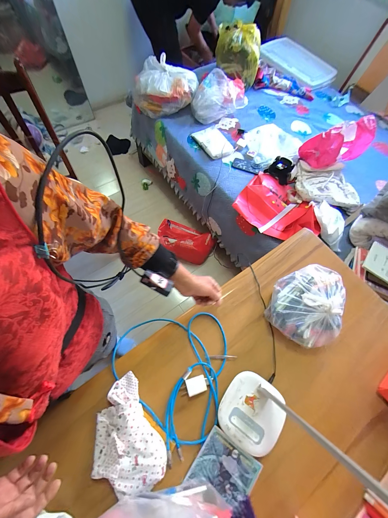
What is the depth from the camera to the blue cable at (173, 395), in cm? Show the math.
Opposite edges: (154, 318), (181, 458)
True size across the line of sight ~ 38.2 cm
Size in pixels = sqrt((181 - 154)**2 + (458 - 318)**2) = 143 px
Focal length ~ 210 px
Depth = focal length * true size / size in pixels = 210 * 38.2 / 143 = 56.1 cm
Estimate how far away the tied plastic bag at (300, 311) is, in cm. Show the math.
Opposite edges: (309, 264), (309, 348)
True size across the line of sight ~ 23.7 cm
Size in pixels = 348 - 264 = 84 px
Depth = focal length * true size / size in pixels = 210 * 23.7 / 84 = 59.2 cm
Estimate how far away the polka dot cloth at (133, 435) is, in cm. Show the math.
Opposite edges: (131, 371), (118, 498)
True size across the line of sight ~ 27.7 cm
Size in pixels = sqrt((131 - 118)**2 + (498 - 371)**2) = 128 px
Depth = focal length * true size / size in pixels = 210 * 27.7 / 128 = 45.4 cm
